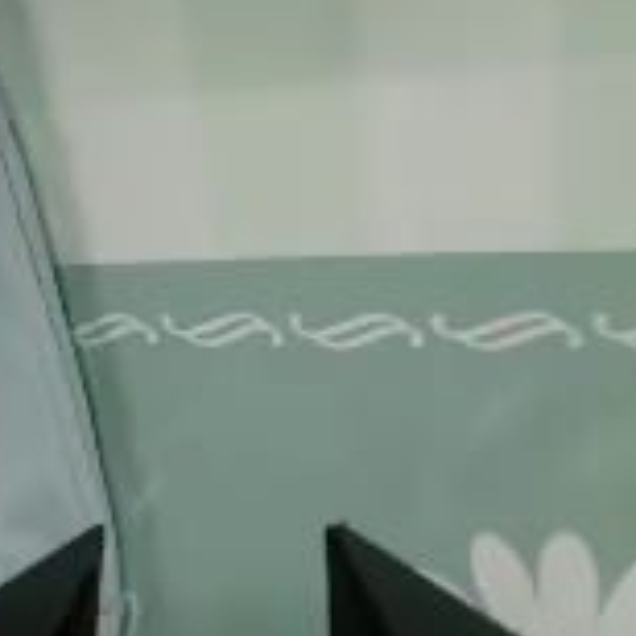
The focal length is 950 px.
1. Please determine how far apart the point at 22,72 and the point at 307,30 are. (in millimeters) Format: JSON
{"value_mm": 75}
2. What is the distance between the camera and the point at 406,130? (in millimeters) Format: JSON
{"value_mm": 222}
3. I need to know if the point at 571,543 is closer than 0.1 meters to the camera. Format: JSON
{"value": false}
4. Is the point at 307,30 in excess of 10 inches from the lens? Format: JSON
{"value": false}
